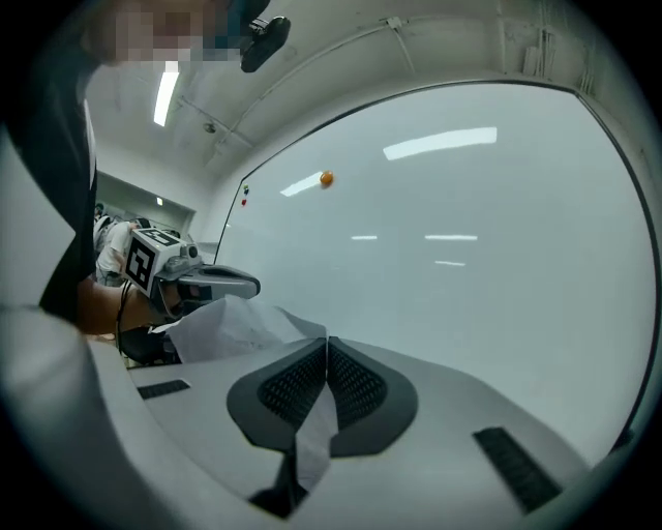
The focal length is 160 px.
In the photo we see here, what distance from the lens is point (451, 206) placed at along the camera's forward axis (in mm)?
145

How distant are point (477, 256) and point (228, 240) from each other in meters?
0.736

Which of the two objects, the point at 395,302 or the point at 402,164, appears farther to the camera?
the point at 402,164

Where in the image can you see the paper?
[222,326]

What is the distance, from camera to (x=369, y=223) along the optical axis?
204 mm

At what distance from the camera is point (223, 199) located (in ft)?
6.773

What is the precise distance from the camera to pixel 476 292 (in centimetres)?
11.8

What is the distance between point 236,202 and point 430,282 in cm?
80.4

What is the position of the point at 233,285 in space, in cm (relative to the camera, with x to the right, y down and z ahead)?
(-12.1, 2.6, 17.2)

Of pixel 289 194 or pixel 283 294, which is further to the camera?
pixel 289 194

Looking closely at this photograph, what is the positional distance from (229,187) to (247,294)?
2.682 meters

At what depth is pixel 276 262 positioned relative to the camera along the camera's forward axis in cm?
31.2

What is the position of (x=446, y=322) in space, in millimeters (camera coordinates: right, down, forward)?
(113, 58, 129)

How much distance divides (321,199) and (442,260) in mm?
219

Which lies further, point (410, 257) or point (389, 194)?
point (389, 194)

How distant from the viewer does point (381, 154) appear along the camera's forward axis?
8.45 inches

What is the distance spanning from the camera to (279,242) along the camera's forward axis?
32.2 cm

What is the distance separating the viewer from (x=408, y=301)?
156 mm
